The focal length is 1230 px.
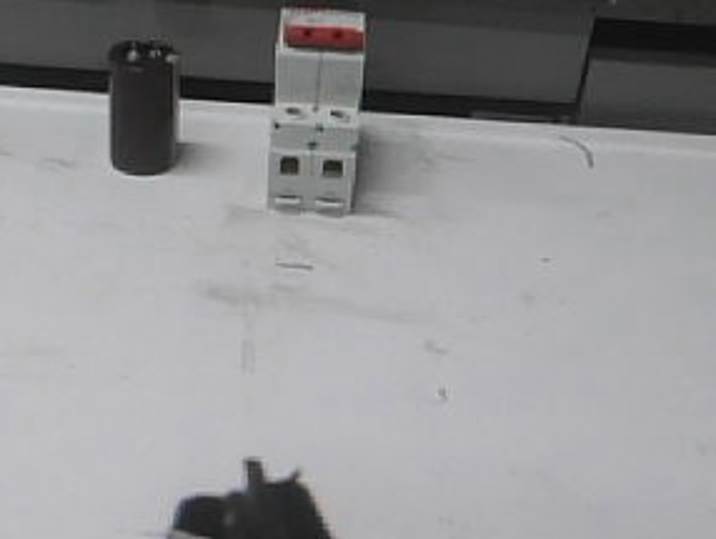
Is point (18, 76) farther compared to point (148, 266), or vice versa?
point (18, 76)

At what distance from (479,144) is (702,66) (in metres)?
0.109

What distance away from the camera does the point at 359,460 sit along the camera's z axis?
391 millimetres

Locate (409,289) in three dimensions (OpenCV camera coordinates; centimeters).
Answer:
(1.9, 0.8, 47.1)

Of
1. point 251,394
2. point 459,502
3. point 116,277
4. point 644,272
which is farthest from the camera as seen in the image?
point 644,272

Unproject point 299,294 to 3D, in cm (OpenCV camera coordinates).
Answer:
(-2.2, 0.9, 46.1)

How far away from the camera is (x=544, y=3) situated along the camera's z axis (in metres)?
0.550

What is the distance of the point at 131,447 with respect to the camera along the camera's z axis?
384 mm

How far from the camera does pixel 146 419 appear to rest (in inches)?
15.59

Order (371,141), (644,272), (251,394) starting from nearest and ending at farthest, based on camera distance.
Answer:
(251,394), (644,272), (371,141)

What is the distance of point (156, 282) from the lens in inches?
18.06

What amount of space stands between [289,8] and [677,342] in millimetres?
224

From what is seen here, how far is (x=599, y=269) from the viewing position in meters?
0.495

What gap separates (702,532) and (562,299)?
117mm

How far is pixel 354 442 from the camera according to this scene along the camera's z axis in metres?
0.397

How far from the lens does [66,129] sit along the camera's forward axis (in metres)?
0.548

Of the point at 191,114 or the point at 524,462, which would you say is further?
the point at 191,114

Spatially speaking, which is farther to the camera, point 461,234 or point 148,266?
point 461,234

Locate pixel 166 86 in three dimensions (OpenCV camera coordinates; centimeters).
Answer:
(-7.9, -7.5, 50.1)

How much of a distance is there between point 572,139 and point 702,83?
66mm

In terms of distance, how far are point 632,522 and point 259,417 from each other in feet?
0.388

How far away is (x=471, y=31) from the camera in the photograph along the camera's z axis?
57.6 centimetres

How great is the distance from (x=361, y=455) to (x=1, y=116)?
0.858ft
